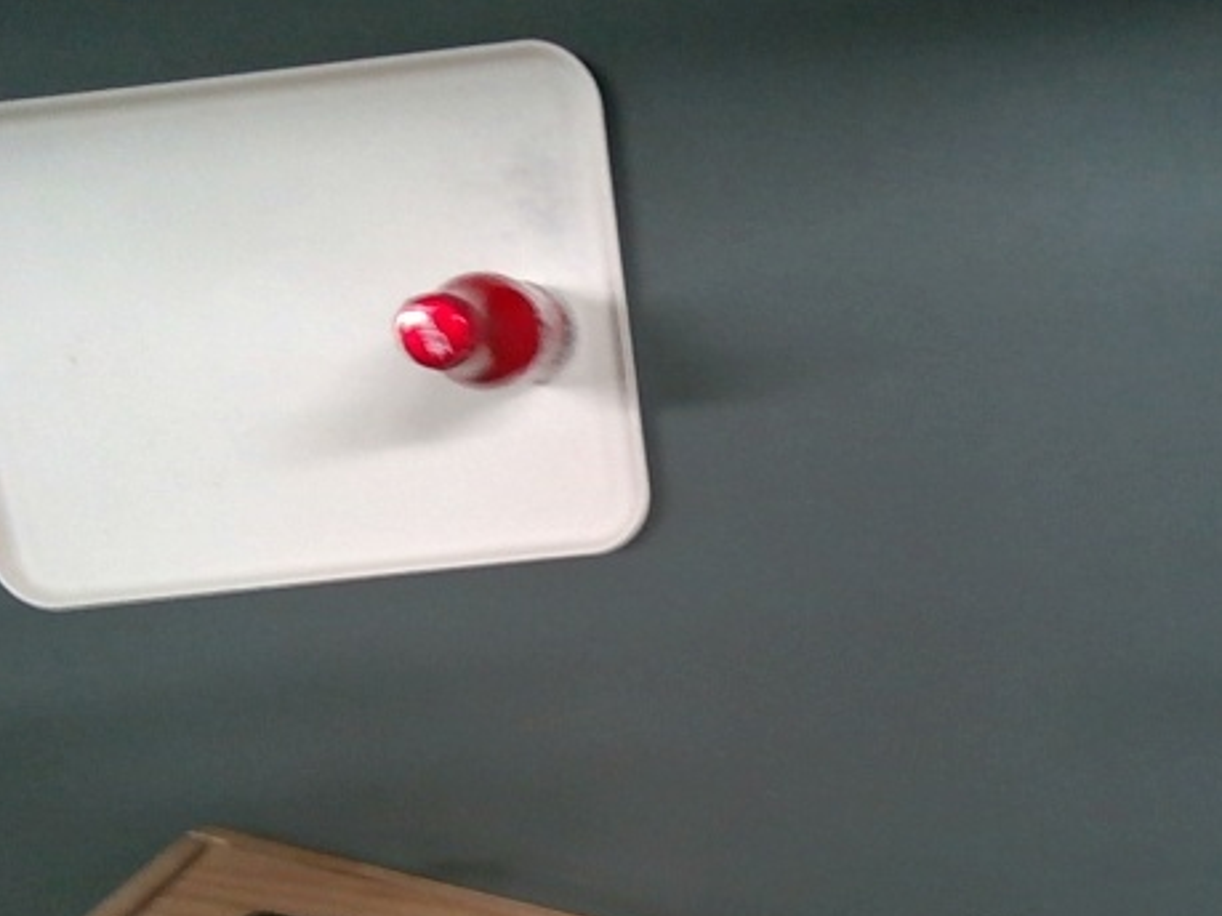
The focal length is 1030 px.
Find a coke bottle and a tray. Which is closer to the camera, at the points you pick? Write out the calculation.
Coke bottle: pixel (477, 331), depth ≈ 38.7 cm
Tray: pixel (147, 403), depth ≈ 56.5 cm
Comparison: 38.7 < 56.5
Answer: coke bottle
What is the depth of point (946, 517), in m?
0.58
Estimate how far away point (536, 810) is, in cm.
62.4
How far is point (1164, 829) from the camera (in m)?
0.63
